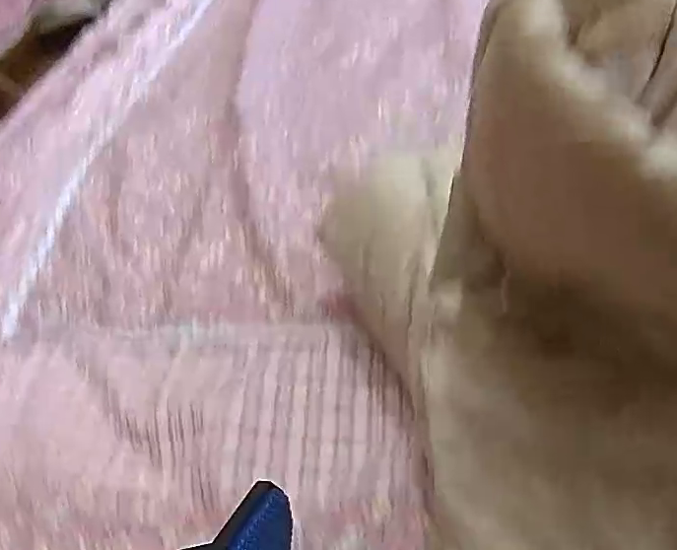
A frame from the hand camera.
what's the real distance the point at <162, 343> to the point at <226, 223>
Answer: 3.2 in
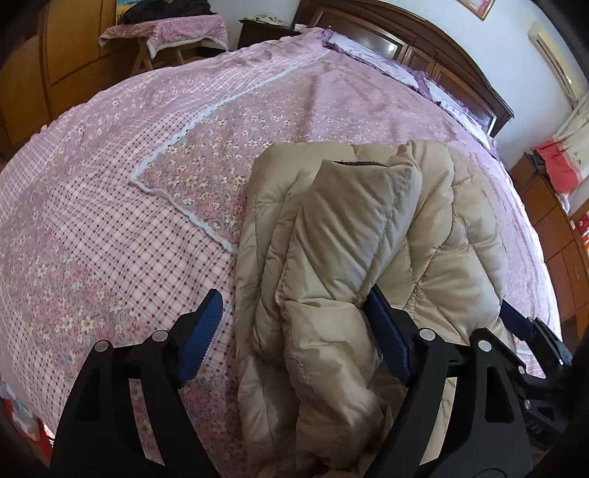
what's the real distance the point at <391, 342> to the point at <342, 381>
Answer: 0.9 in
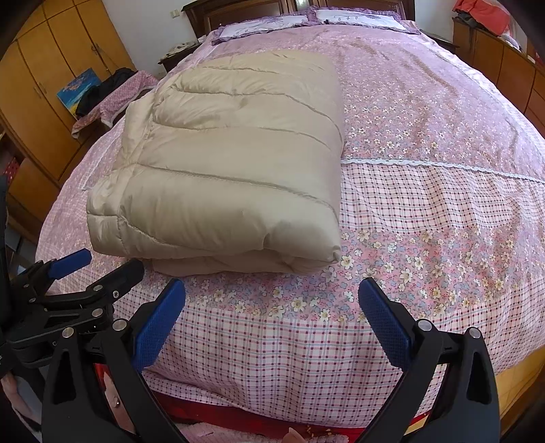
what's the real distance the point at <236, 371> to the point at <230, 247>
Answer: 4.2 in
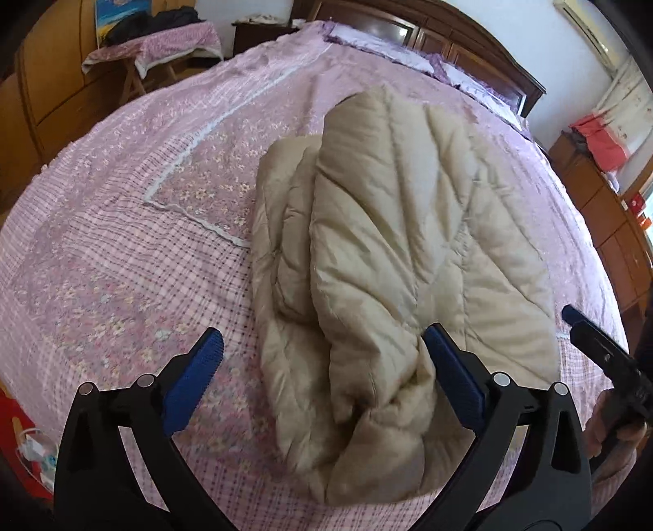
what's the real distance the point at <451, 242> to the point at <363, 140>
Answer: 2.6 in
